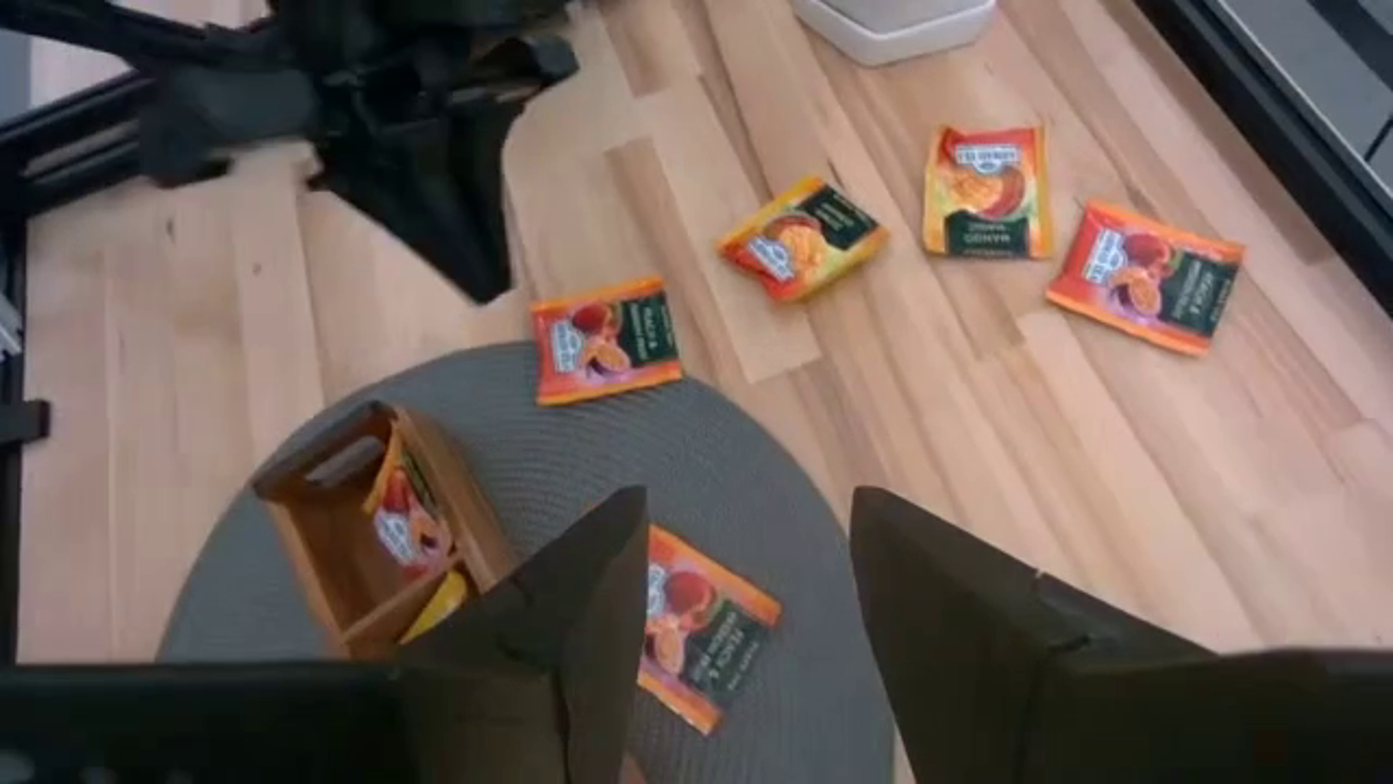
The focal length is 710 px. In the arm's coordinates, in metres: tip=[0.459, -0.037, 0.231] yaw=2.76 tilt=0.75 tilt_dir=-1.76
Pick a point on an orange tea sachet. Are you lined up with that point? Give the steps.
Orange tea sachet: at (1148, 275)
Going straight down, the gripper lands at: (803, 620)
Offset right in the image ≈ 0.179 m
Offset up in the image ≈ 0.163 m
Image right, in the arm's axes = (cos(yaw), sin(yaw)) = (cos(2.76), sin(2.76)) = (-0.928, 0.372)
Image up, in the arm's axes = (-sin(yaw), cos(yaw)) = (-0.372, -0.928)
Move = offset right · image right + offset up · image up = 0.179 · (-0.928, 0.372) + 0.163 · (-0.372, -0.928) = (-0.227, -0.085) m
Goal = tip + move = (0.459, -0.037) + (-0.227, -0.085) = (0.232, -0.122) m
Distance to move = √((-0.227)² + (-0.085)²) = 0.242 m
Lined up (within 0.02 m)? 0.242 ≥ 0.02, so no
